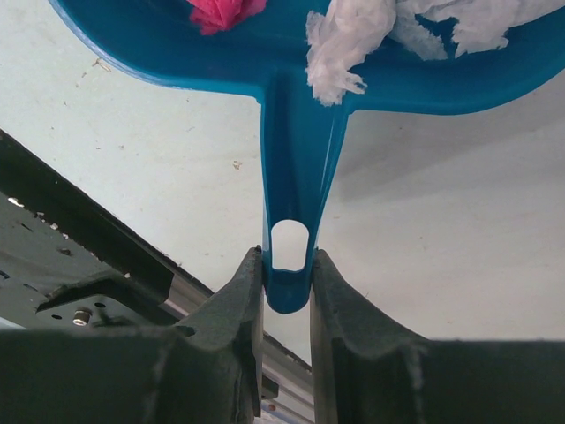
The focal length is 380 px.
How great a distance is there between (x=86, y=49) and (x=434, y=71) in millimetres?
105

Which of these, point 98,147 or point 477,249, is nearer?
point 98,147

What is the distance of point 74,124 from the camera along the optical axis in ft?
0.467

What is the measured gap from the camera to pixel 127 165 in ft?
0.513

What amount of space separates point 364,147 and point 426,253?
3.00 inches

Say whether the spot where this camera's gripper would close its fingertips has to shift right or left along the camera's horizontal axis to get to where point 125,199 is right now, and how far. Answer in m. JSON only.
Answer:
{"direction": "left", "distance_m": 0.073}

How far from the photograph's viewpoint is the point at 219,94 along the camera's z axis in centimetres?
12.9

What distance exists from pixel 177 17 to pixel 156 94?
3.2cm

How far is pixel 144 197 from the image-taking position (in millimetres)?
170

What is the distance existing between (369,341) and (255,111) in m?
0.092

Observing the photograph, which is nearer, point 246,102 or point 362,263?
point 246,102

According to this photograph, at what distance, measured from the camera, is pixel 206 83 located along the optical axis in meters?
0.095

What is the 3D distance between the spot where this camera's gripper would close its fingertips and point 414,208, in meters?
0.059

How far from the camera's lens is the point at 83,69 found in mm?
126

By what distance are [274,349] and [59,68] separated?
9.26 inches

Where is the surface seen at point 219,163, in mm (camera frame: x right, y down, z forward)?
(-25, -19, 152)

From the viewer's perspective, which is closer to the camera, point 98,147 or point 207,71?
point 207,71

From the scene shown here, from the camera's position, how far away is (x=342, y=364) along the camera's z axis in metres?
0.046

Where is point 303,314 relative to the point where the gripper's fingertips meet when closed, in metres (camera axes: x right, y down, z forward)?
(0.011, 0.048, 0.094)

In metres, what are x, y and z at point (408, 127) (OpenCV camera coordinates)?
(0.045, -0.030, 0.133)

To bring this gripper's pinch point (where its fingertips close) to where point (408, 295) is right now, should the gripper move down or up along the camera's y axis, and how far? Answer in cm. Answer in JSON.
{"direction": "down", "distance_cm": 3.1}

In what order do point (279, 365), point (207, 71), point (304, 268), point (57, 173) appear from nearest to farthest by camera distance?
point (207, 71)
point (304, 268)
point (57, 173)
point (279, 365)

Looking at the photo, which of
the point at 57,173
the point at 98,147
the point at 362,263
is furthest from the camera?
the point at 362,263

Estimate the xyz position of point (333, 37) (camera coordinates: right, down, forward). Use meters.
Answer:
(0.013, -0.044, 0.095)

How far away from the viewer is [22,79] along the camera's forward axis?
0.130 m

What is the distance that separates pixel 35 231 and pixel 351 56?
17.7 cm

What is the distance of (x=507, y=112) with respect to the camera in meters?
0.126
